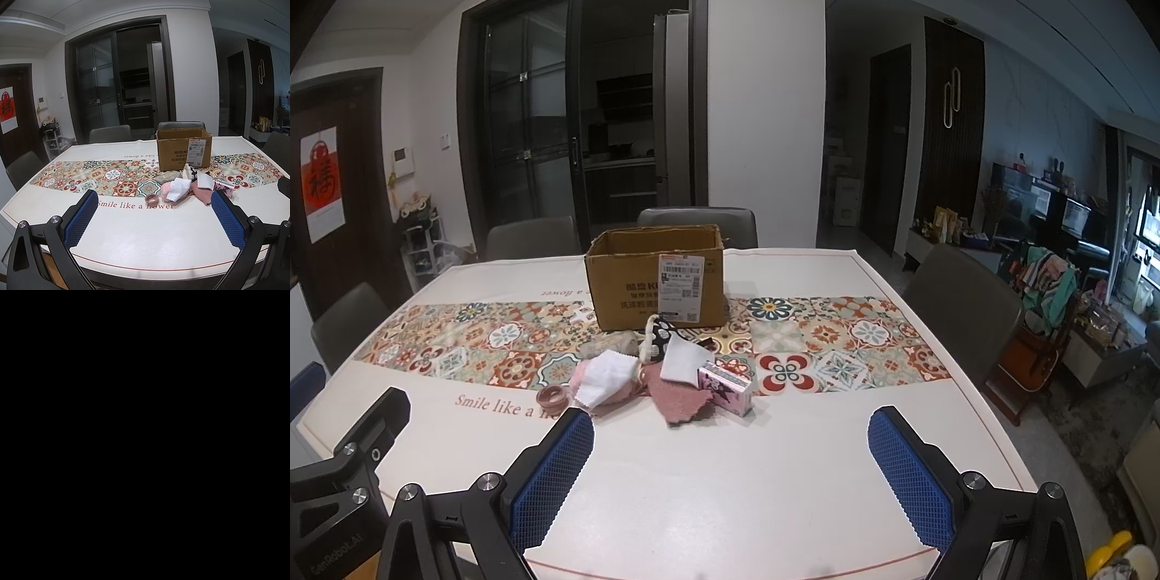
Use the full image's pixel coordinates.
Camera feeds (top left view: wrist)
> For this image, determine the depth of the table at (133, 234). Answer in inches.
12.7
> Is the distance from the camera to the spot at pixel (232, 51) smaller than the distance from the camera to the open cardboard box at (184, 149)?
No
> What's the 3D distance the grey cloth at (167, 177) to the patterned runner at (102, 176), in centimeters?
30.8
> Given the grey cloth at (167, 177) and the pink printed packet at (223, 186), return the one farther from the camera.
grey cloth
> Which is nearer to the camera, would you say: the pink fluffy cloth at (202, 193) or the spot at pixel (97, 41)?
pink fluffy cloth at (202, 193)
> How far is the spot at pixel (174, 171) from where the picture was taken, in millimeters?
574
